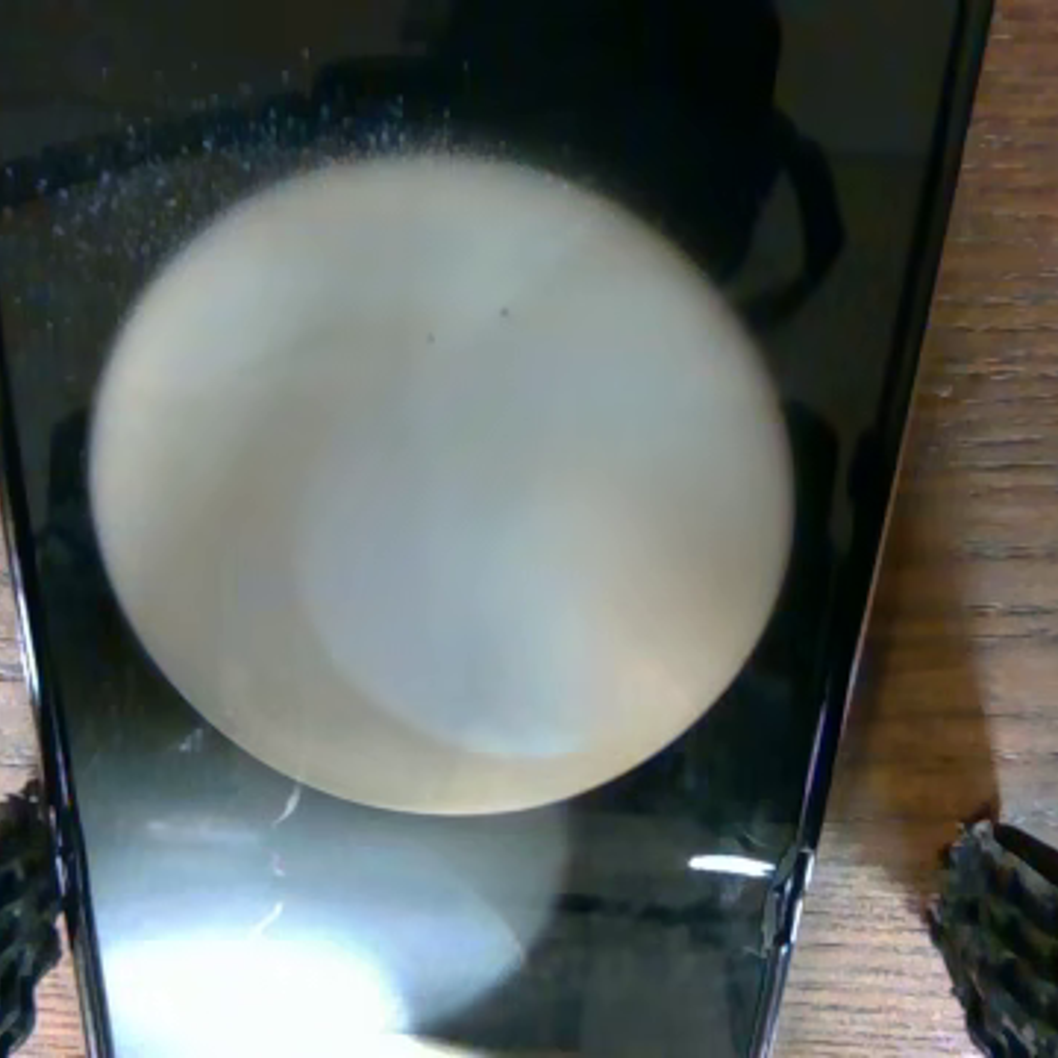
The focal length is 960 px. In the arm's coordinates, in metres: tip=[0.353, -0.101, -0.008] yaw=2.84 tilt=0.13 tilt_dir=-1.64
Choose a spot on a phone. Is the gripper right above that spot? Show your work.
Phone: pixel (301, 924)
Going straight down, the gripper lands at: (512, 864)
Offset right in the image ≈ -0.022 m
Offset up in the image ≈ -0.008 m
Image right, in the arm's axes = (cos(yaw), sin(yaw)) = (cos(2.84), sin(2.84)) = (-0.955, 0.297)
Image up, in the arm's axes = (-sin(yaw), cos(yaw)) = (-0.297, -0.955)
Move = offset right · image right + offset up · image up = -0.022 · (-0.955, 0.297) + (-0.008) · (-0.297, -0.955) = (0.023, 0.001) m
Target = tip + move = (0.353, -0.101) + (0.023, 0.001) = (0.376, -0.100) m
Length of the move = √(0.023² + 0.001²) = 0.023 m
Lined up (within 0.02 m)? 0.023 ≥ 0.02, so no
